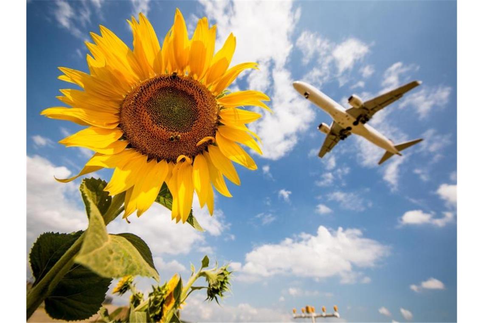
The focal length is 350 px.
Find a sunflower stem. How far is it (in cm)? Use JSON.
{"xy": [66, 262], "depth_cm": 45.2}
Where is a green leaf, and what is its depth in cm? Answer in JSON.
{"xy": [110, 250], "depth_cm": 36.6}
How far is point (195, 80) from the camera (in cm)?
61.1
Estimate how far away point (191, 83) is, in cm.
61.1
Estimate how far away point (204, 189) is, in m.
0.551
